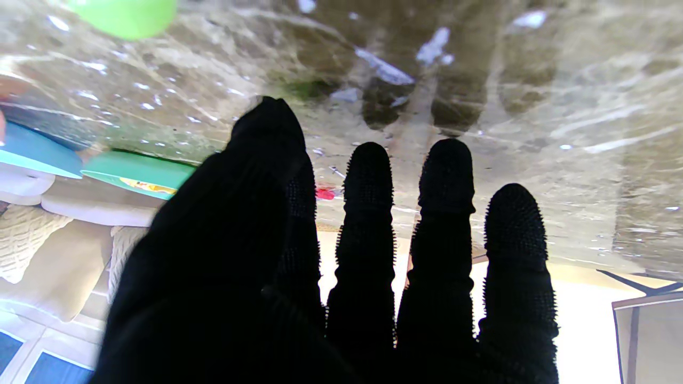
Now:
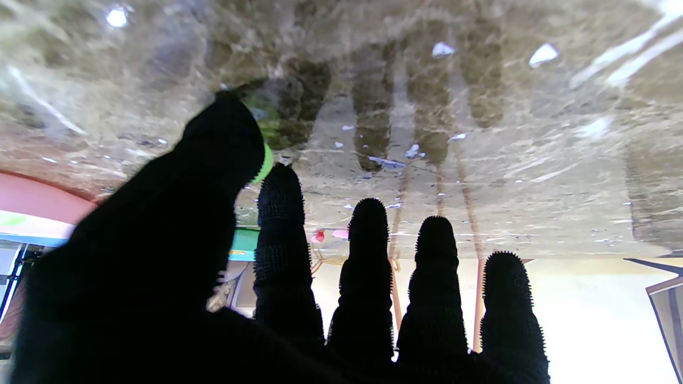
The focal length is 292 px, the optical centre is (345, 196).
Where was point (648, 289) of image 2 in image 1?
[613, 303]
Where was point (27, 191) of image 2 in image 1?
out of view
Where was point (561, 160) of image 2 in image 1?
[655, 114]
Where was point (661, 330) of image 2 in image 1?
[618, 345]
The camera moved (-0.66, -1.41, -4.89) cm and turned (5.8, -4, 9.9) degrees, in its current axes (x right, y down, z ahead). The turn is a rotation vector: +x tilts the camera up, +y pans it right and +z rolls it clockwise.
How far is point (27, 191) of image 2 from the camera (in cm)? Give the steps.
Match in image 1: out of view, so can't triangulate
Depth by eye ≈ 17.2 cm
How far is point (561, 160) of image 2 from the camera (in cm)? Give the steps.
Match in image 1: (655, 114)
Lens distortion: too large to triangulate
Depth by eye ≈ 12.3 cm
